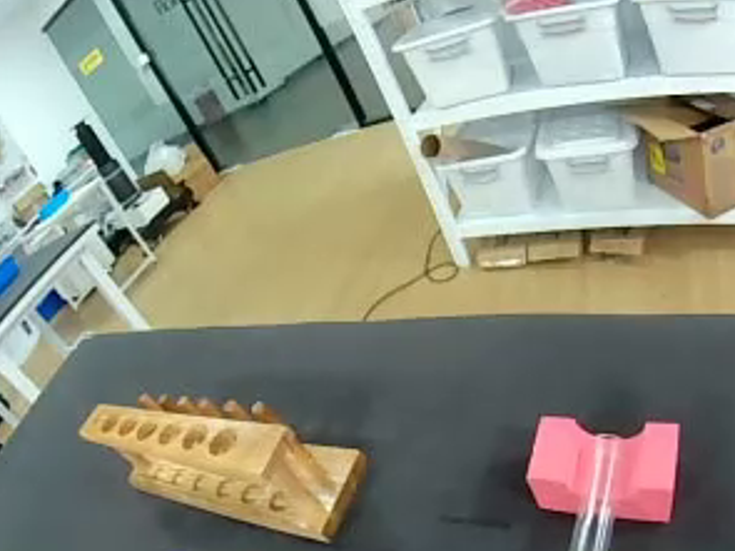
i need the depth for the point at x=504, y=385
About 363 mm
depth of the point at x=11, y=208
About 3987 mm
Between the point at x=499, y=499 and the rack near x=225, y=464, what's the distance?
About 167 mm
